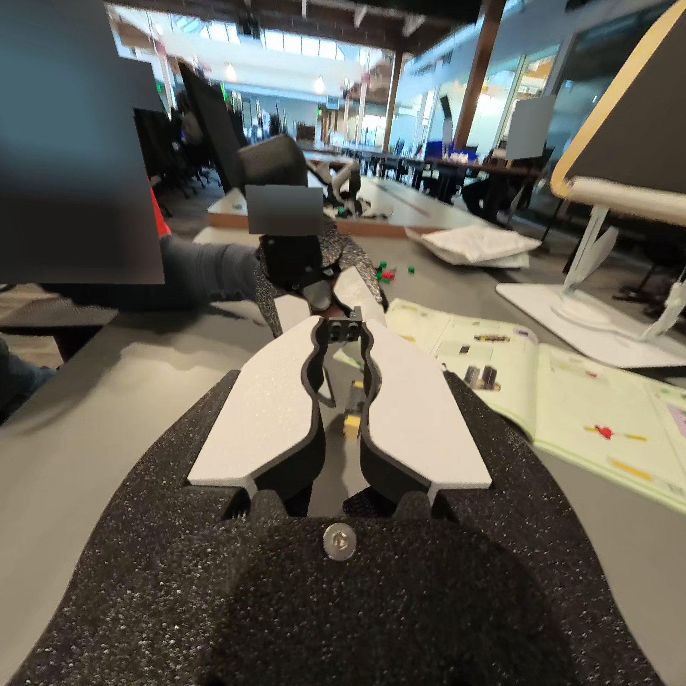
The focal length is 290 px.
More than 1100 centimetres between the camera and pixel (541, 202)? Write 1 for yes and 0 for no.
0
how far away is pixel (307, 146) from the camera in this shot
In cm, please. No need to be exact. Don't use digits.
four hundred six centimetres
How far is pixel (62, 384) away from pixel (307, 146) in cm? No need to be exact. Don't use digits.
four hundred seventy-five centimetres
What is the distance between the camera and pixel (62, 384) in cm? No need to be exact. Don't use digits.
twenty-four centimetres
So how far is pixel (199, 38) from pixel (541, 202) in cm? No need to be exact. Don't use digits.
six hundred forty-seven centimetres
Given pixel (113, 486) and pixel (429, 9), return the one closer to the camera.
pixel (113, 486)
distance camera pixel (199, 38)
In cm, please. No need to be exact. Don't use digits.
four hundred ninety-four centimetres
